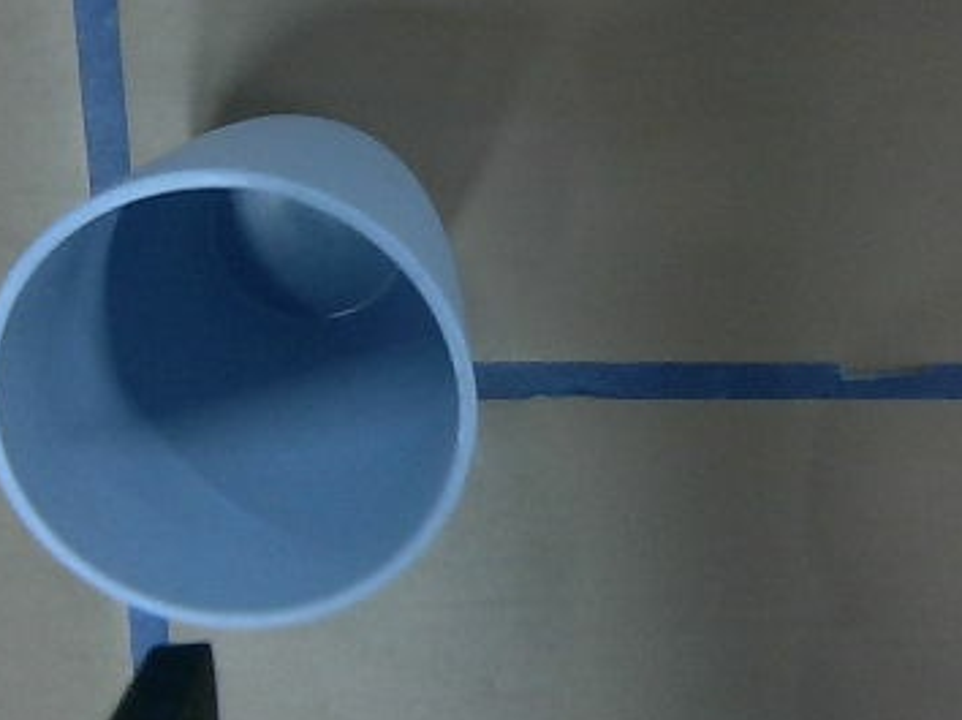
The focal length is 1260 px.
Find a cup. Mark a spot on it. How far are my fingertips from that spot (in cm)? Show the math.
Where the fingertips would meet: at (591, 666), depth ≈ 16.0 cm
Cup: at (229, 406), depth ≈ 27.0 cm
Forward = object depth − fingertip depth = 27.0 − 16.0 = 11.0 cm
Right of the fingertips ≈ -6.9 cm
Down from the fingertips ≈ -1.6 cm
Total distance = √(forward² + right² + down²) = √(11.0² + (-6.9)² + (-1.6)²) = 13.1 cm
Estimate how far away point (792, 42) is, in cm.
28.9
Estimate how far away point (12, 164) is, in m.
0.293
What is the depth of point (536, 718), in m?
0.335
